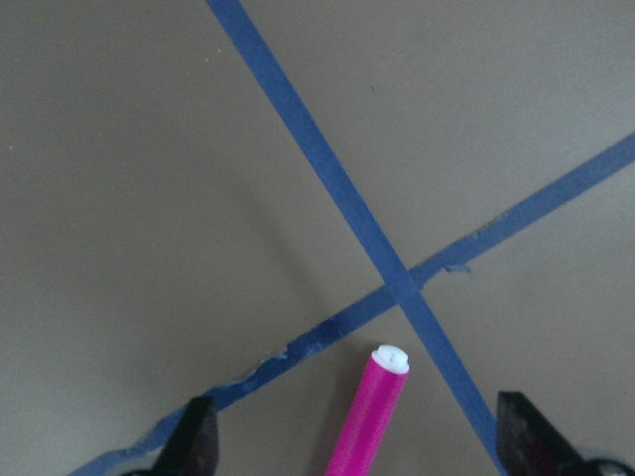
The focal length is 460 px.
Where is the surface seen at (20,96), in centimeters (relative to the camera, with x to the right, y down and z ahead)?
(-10.8, -5.1, 16.5)

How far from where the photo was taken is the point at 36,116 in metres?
0.167

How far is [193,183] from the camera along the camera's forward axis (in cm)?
17.3

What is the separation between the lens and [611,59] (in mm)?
172

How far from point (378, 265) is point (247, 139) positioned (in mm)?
69

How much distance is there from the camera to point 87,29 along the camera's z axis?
163 millimetres

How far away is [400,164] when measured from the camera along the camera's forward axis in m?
0.175

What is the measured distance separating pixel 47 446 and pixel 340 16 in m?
0.203

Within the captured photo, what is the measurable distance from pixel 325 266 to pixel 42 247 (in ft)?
0.353

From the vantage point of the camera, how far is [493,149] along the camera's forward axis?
0.176 meters

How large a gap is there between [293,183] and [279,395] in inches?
3.35

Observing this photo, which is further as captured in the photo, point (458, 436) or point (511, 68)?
point (458, 436)

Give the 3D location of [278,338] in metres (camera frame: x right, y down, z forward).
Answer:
(-0.016, 0.040, 0.183)

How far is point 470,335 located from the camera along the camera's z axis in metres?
0.186

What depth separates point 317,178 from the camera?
17.5 centimetres

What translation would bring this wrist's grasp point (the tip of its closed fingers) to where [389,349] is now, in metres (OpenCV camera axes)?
(0.016, -0.014, 0.021)

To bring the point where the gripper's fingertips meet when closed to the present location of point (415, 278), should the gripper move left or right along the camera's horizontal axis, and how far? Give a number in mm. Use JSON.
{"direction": "right", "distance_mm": 26}

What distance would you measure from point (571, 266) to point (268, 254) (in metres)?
0.120

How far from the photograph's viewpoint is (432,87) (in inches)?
6.74

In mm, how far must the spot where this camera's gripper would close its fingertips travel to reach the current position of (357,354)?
28

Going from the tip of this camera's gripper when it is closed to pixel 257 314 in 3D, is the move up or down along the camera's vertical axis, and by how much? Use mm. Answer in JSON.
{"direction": "up", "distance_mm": 27}

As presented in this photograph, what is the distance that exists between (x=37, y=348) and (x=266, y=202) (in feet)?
0.349

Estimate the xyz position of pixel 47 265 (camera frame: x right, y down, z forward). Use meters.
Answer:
(-0.103, 0.010, 0.175)
